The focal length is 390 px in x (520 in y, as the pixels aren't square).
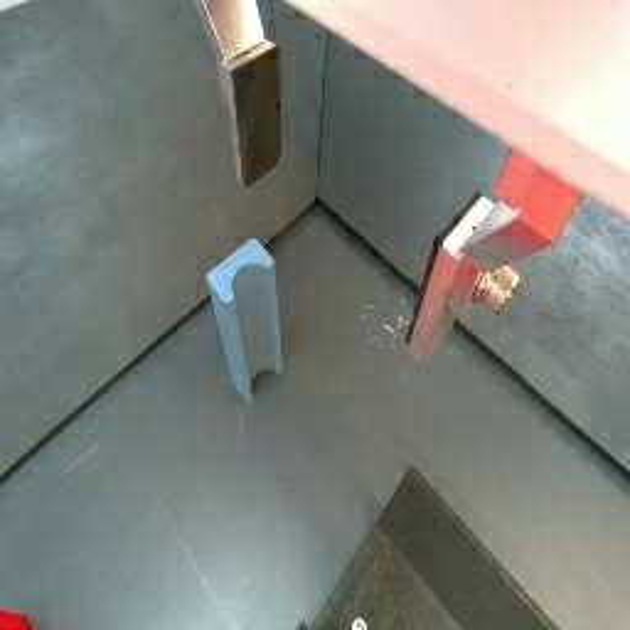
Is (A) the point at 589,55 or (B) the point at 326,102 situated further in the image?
(B) the point at 326,102

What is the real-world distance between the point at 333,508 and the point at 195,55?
30.5cm

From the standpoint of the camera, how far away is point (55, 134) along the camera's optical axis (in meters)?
0.286

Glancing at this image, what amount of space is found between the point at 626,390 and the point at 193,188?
356mm

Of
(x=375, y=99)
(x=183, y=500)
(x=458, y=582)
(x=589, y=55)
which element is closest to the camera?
(x=589, y=55)

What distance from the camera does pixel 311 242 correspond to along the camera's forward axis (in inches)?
15.44

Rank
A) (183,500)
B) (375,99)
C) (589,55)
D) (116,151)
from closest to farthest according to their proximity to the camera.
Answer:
(589,55)
(183,500)
(116,151)
(375,99)

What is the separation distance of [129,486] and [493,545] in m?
0.262

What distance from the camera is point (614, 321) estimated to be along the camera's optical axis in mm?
273

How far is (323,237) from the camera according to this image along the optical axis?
0.395m

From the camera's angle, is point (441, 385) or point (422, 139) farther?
point (422, 139)

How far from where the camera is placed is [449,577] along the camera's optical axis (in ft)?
0.778

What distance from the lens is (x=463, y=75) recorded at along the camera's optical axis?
0.068m

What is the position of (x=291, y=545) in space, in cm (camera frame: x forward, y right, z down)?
(26.4, -1.1, 11.7)

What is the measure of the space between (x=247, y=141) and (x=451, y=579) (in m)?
0.226

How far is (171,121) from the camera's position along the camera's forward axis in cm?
32.8

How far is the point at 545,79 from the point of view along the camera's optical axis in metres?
0.062

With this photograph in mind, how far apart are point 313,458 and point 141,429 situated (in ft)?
0.450

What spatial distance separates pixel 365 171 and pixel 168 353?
0.745 feet

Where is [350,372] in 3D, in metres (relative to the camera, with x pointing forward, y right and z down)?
(0.325, 0.036, 0.035)

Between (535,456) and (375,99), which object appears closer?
(535,456)

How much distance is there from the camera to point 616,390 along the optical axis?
0.273 metres

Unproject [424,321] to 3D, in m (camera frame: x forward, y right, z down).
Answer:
(0.130, 0.039, 0.001)
